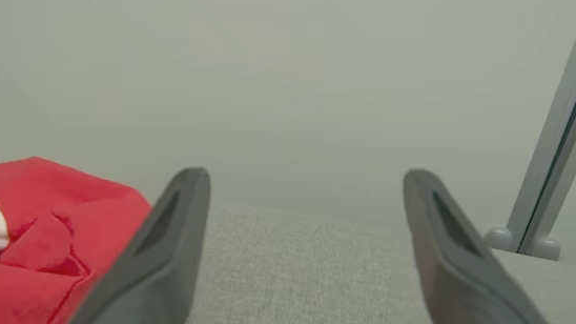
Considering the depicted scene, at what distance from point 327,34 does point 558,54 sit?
11.63 inches

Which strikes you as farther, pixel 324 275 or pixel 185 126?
pixel 185 126

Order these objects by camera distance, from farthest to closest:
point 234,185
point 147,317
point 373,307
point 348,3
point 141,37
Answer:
point 234,185 → point 141,37 → point 348,3 → point 373,307 → point 147,317

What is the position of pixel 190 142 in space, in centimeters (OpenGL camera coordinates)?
(-14.0, 2.9, -75.8)

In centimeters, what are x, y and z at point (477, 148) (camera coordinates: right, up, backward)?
(26.1, 1.8, -69.3)

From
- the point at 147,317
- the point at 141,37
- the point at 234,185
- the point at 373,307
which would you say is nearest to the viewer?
the point at 147,317

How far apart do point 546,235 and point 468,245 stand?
2.431 ft

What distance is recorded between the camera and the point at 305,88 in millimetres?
697

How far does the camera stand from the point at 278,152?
0.741m

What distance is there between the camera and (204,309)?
323 mm

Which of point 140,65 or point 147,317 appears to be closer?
point 147,317

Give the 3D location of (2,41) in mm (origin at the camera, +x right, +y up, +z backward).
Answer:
(-401, 170, -740)

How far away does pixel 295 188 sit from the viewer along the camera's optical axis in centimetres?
76.1

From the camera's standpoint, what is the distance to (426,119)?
0.687m

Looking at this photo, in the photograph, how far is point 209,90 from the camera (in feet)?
2.363

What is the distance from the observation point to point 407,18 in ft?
2.093

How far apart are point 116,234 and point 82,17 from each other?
1.840ft

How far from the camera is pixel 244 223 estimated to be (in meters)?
0.436

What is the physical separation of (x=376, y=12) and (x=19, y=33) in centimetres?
49.3

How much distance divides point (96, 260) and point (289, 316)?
14.9 cm

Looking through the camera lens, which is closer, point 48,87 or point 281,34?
point 281,34

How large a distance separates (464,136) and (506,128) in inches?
2.21

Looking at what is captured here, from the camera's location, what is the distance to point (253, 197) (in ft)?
2.540
